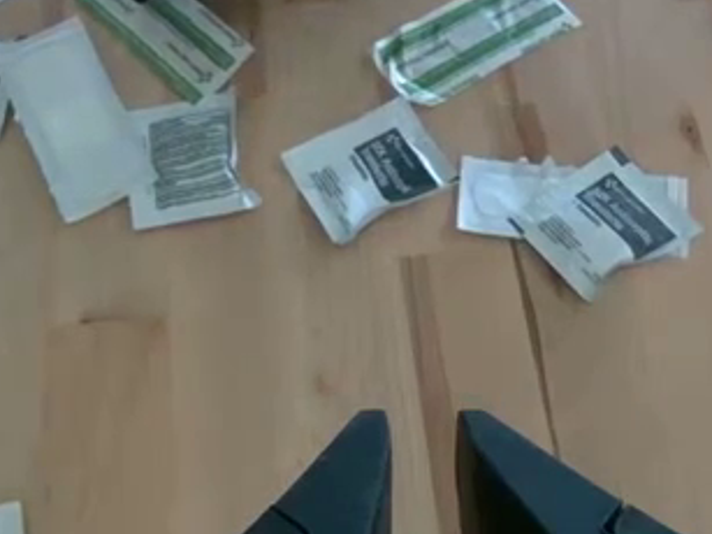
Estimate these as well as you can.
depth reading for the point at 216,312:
0.282 m
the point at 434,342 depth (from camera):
0.277 m
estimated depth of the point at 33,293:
0.285 m
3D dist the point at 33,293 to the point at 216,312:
0.070 m
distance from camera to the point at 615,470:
0.256 m
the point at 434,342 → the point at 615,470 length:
0.077 m
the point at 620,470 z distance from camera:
0.256 m
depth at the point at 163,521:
0.250 m
